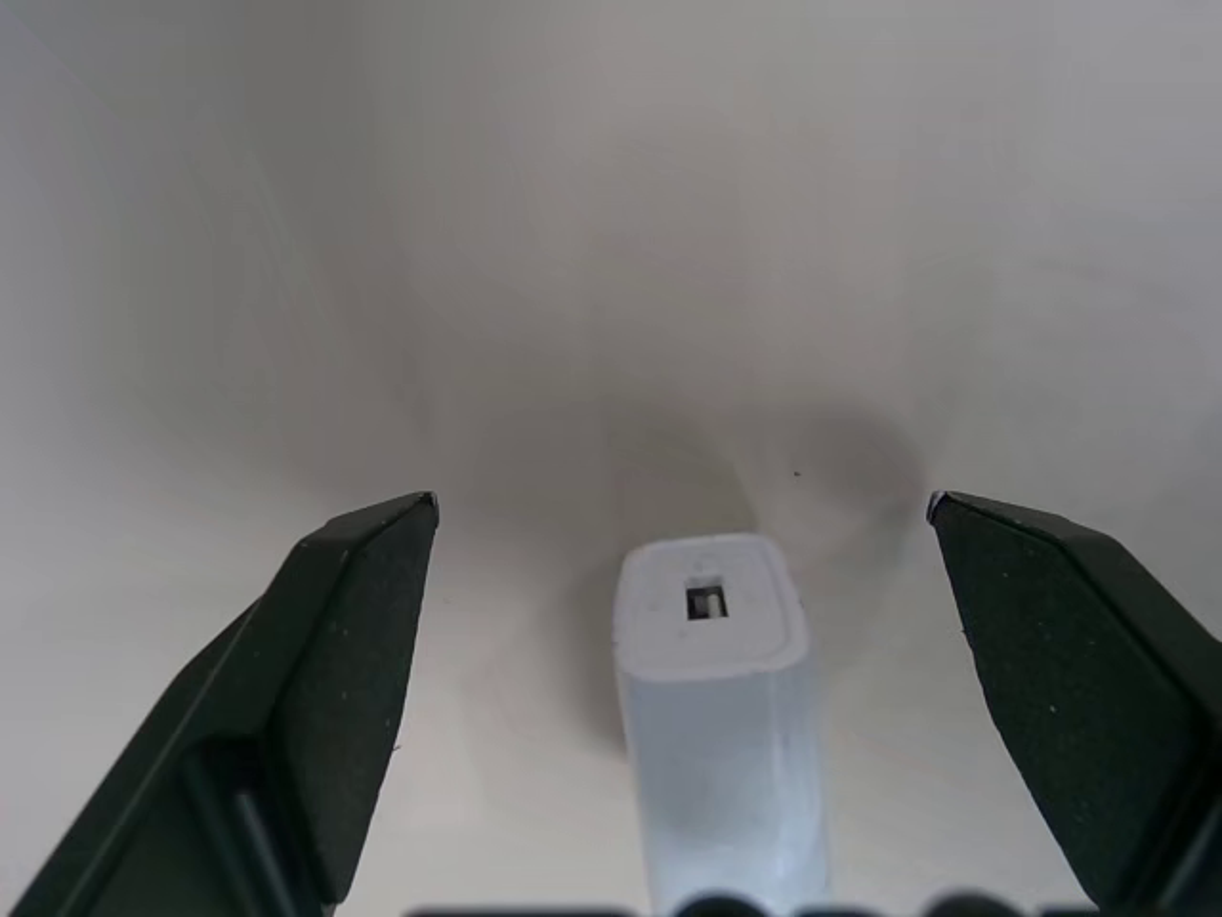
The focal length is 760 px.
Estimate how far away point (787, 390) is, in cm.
10.6
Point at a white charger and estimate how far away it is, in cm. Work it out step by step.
Pixel: (715, 663)
Edges: (626, 738), (814, 718)
Apparent size = sqrt((814 - 626)^2 + (738 - 718)^2) = 189 px
True size: about 2.3 cm
Depth = focal length * true size / apparent size = 760 * 2.3 / 189 = 9.2 cm
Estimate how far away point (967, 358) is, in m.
0.104
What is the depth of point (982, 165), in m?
0.096
